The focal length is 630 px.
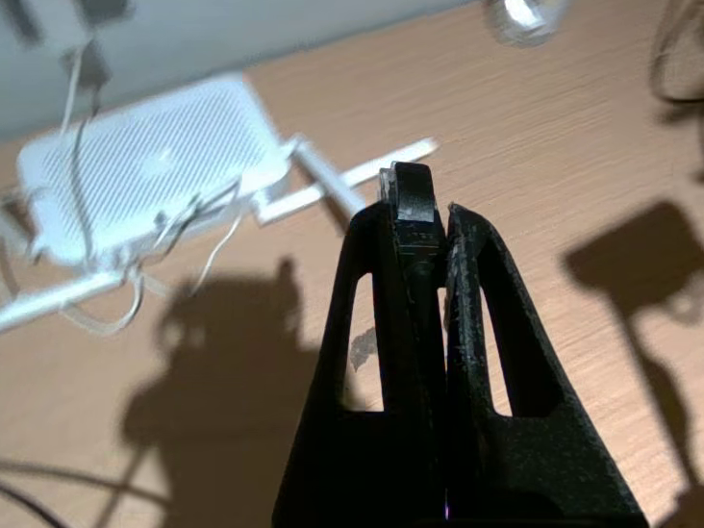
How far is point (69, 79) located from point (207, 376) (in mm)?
273

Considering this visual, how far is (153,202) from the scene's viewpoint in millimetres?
497

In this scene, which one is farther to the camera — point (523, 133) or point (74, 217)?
point (523, 133)

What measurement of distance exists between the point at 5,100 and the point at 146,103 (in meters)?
0.11

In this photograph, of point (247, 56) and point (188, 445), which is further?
point (247, 56)

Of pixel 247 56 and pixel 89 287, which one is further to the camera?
pixel 247 56

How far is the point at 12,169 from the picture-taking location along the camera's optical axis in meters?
0.53

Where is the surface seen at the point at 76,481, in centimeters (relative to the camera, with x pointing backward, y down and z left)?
(-43.9, 15.1, 19.1)

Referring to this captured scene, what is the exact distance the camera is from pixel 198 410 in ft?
1.53

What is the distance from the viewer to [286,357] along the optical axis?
48.8 centimetres

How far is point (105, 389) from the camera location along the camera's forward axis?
18.34 inches

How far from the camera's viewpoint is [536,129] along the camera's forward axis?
604 millimetres

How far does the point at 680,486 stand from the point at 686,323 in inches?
5.36

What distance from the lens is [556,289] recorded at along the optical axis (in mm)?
531

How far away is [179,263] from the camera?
1.681 ft

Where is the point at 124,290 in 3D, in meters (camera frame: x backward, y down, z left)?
(-0.497, 0.021, 0.179)

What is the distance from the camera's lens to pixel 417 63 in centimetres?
62.6

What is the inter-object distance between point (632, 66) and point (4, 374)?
2.132 ft

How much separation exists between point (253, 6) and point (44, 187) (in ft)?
0.75

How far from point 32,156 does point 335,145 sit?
25.2 cm

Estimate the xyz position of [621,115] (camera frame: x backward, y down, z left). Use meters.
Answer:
(-0.620, -0.149, -0.271)
